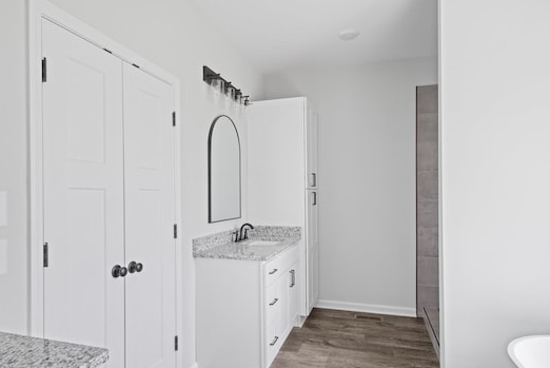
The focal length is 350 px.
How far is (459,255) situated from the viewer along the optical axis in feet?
6.80

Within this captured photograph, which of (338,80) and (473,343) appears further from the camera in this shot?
(338,80)

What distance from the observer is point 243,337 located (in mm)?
2388

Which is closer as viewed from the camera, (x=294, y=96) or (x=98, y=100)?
(x=98, y=100)

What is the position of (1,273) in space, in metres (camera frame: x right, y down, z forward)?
(-0.97, 0.32, 1.20)

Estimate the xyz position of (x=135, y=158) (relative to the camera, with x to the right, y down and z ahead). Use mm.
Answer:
(-783, -140, 1936)

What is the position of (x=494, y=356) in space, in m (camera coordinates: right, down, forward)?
(1.28, 1.01, 1.99)

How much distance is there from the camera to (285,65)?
3989 mm

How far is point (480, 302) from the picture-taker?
2022mm

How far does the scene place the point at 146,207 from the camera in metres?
2.02

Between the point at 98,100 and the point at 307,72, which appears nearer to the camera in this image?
the point at 98,100

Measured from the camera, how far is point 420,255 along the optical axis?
3.66 m

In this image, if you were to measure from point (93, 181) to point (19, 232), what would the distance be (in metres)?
0.42

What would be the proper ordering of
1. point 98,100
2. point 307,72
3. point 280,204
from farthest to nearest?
point 307,72, point 280,204, point 98,100

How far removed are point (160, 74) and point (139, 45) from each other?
0.69 feet

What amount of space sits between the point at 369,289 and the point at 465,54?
8.58 feet

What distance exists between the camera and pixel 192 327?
246cm

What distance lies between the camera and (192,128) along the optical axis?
100.0 inches

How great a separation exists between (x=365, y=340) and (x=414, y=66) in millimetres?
2823

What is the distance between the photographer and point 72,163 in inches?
60.2

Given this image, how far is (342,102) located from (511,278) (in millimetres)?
2560

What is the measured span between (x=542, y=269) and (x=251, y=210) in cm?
243

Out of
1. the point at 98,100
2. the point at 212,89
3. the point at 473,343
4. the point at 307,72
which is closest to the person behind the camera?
the point at 98,100
